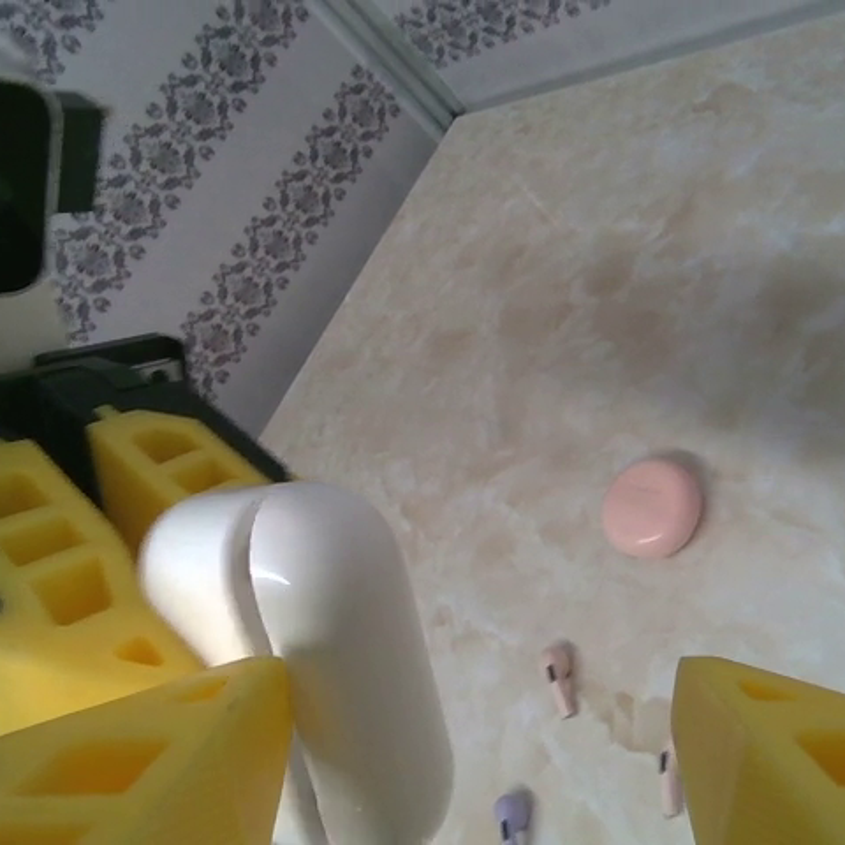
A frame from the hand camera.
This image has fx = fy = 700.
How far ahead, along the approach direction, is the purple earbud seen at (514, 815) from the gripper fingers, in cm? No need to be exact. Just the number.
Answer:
13
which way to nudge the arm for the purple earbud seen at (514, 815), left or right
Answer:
right
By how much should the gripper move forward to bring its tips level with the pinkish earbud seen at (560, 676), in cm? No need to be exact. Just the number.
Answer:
17
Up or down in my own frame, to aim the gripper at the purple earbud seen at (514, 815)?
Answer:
down
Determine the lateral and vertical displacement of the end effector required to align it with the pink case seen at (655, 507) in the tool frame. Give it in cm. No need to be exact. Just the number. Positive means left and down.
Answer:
-8, 10
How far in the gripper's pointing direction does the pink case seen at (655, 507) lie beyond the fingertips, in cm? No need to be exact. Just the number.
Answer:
20
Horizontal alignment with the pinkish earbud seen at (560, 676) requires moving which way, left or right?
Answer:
right
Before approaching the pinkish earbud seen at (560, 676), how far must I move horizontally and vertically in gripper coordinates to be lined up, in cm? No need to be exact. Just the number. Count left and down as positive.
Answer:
-4, 17
